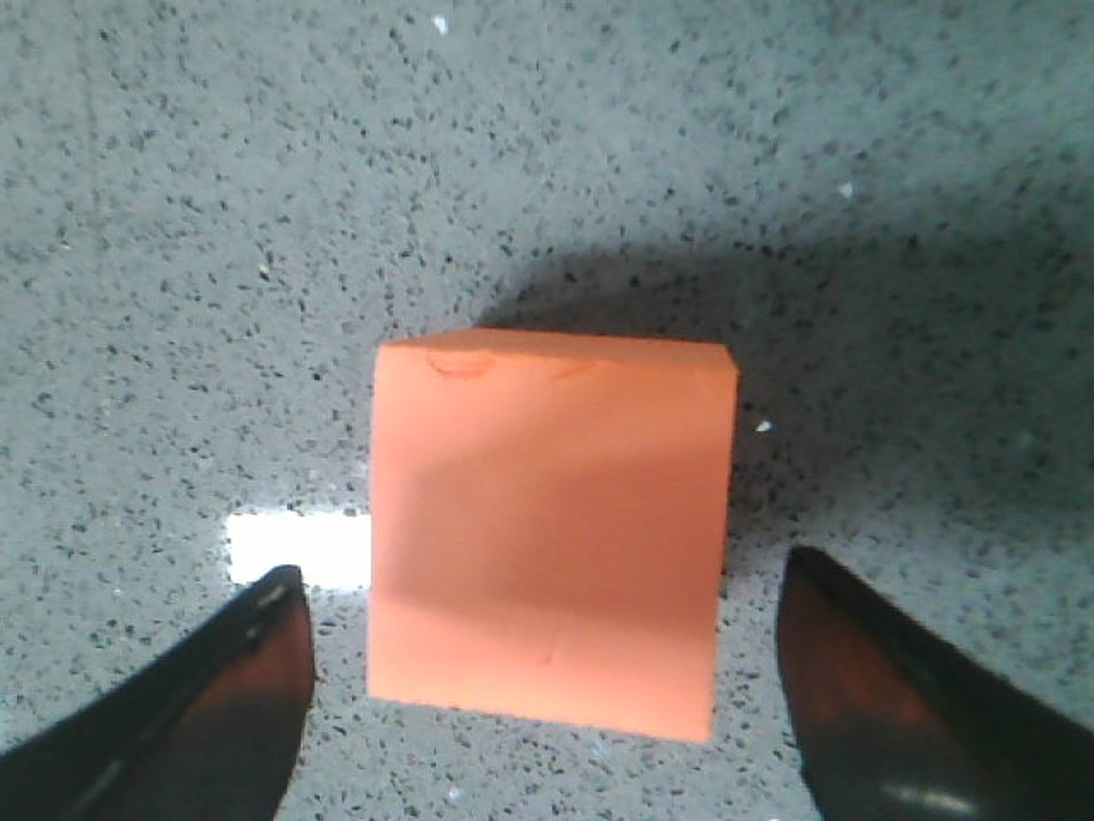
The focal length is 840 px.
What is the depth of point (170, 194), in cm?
20.9
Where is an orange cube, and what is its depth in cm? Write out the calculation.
Position in the image: (552, 466)
Endpoints: (373, 517), (721, 543)
Size in pixels = √((721 - 373)² + (543 - 517)²) = 349 px
True size ≈ 5.8 cm
Distance from the camera = focal length · true size / size in pixels = 840 · 5.8 / 349 = 14.0 cm
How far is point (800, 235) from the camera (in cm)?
18.5
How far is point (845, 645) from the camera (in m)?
0.093
